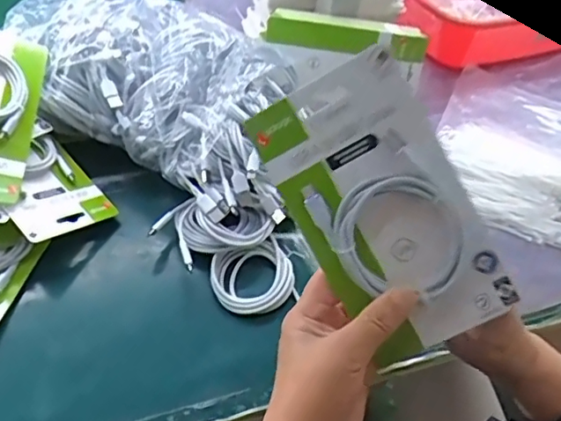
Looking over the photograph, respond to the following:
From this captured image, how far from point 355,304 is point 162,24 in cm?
43.6

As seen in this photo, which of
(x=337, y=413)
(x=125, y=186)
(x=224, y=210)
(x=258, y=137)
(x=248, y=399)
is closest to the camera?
(x=337, y=413)

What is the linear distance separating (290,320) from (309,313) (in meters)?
0.013

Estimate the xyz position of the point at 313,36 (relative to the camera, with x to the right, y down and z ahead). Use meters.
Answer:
(0.045, -0.233, 0.772)

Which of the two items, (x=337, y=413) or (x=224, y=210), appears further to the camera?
(x=224, y=210)

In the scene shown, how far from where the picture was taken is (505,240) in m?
0.629

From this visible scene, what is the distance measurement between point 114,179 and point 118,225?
65 mm

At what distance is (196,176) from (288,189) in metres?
0.260

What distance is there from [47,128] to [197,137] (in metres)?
0.163

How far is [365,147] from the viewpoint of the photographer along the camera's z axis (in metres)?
0.348

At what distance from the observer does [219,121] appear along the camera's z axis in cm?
60.6

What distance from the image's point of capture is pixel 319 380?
1.040 feet

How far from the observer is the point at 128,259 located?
58.4cm

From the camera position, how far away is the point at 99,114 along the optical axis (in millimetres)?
612

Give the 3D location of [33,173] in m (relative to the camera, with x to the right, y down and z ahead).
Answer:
(-0.244, -0.036, 0.570)

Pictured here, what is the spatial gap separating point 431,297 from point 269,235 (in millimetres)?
265

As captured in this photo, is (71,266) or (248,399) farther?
(71,266)

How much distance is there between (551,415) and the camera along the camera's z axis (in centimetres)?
43.3

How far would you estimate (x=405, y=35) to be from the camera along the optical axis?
0.724 meters

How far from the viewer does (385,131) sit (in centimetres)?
34.2

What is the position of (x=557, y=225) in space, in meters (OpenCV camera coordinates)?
(0.303, 0.016, 0.632)

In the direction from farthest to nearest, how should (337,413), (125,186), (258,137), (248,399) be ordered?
(125,186)
(248,399)
(258,137)
(337,413)
